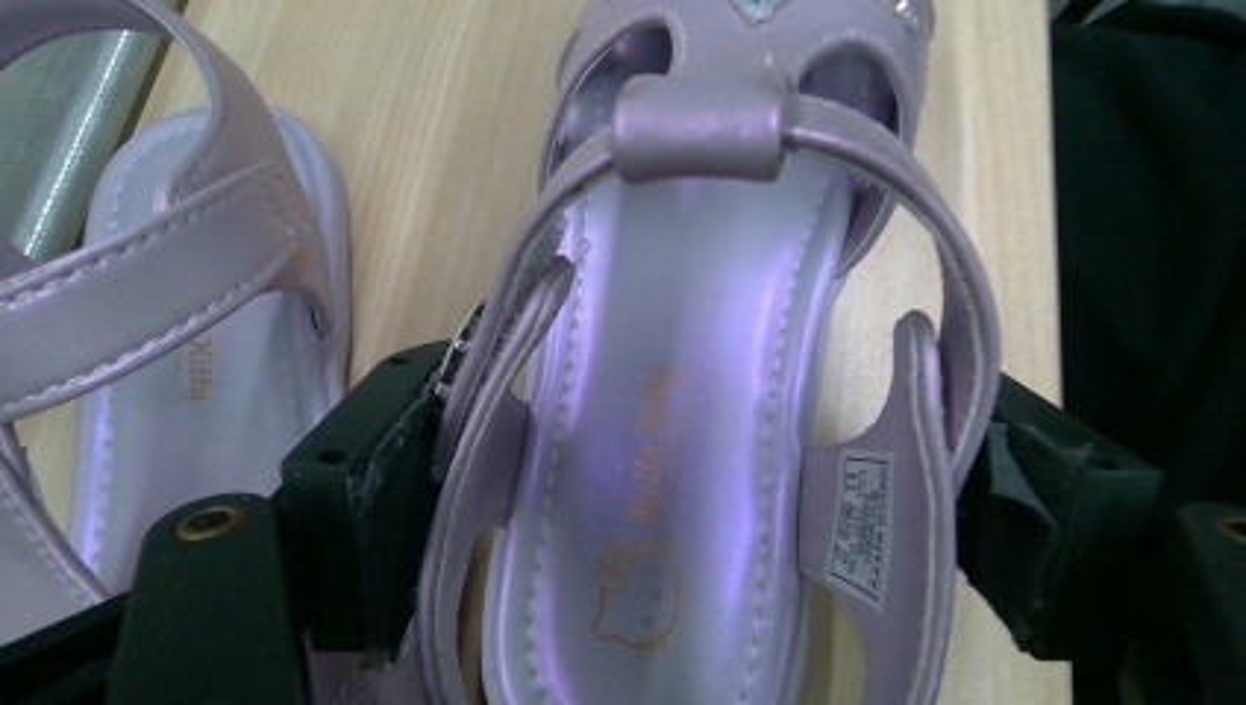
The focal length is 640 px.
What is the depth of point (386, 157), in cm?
15.1
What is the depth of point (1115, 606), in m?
0.063
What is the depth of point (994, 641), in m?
0.106
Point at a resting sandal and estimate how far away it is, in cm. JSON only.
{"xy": [647, 480], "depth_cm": 9.3}
